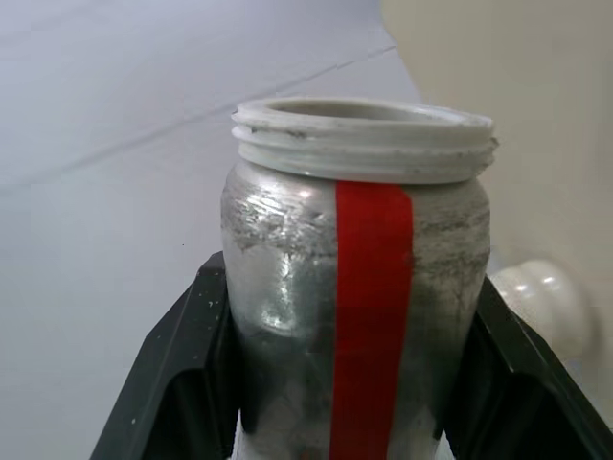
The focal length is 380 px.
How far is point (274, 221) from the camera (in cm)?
5.5
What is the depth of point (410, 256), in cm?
5.3
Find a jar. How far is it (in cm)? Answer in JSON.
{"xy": [359, 297], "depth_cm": 5.4}
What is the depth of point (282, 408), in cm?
6.2
